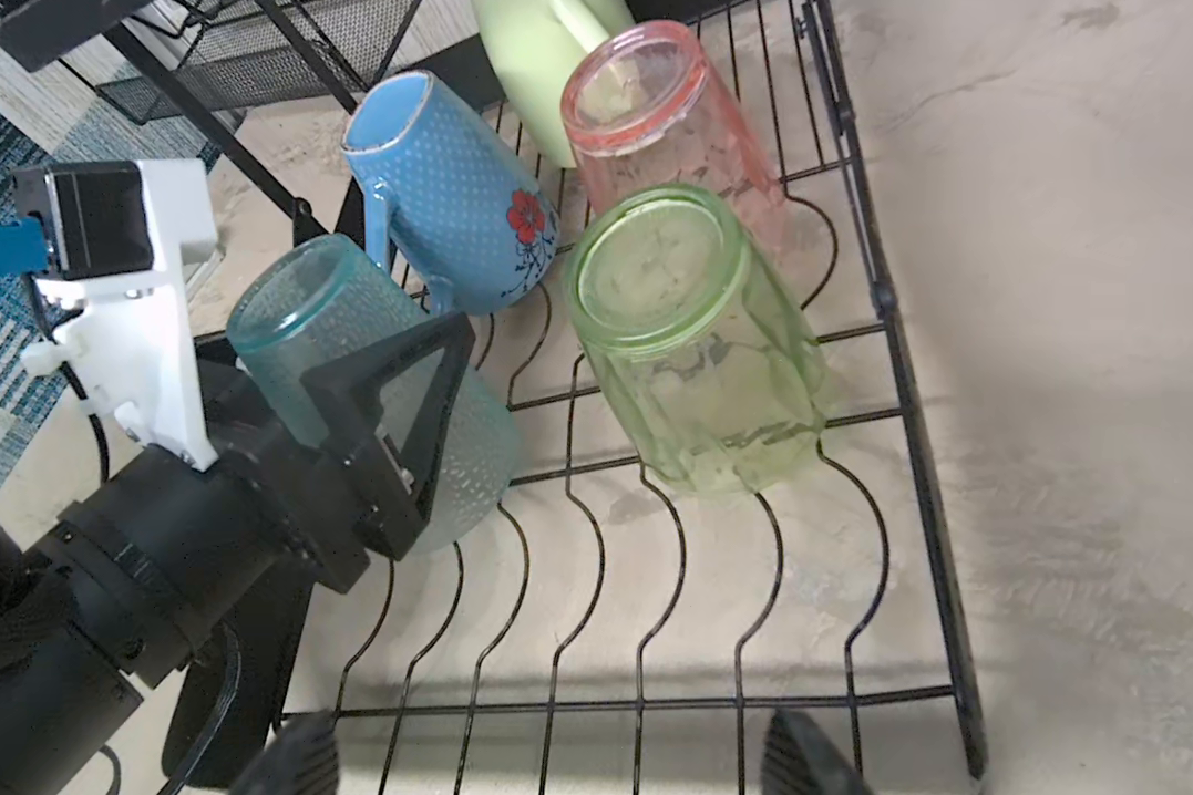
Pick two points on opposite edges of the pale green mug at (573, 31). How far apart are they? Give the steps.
True size ≈ 7.6 cm
Opposite edges: (495, 73), (626, 4)
Apparent size = √((626 - 495)² + (73 - 4)²) = 148 px
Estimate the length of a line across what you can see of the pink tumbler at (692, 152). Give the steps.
True size ≈ 7.2 cm
Opposite edges: (589, 204), (748, 125)
Apparent size = √((748 - 589)² + (204 - 125)²) = 178 px
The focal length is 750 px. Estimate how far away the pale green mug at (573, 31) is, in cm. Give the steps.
Distance = focal length · true size / apparent size = 750 · 7.6 / 148 = 38.5 cm
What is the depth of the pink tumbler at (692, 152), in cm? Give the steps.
Distance = focal length · true size / apparent size = 750 · 7.2 / 178 = 30.3 cm
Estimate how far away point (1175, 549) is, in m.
0.236
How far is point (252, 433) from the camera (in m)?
0.238
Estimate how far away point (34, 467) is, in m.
0.626
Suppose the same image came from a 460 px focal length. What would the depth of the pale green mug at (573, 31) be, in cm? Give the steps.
Distance = focal length · true size / apparent size = 460 · 7.6 / 148 = 23.6 cm
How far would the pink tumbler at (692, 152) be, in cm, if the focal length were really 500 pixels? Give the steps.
Distance = focal length · true size / apparent size = 500 · 7.2 / 178 = 20.2 cm
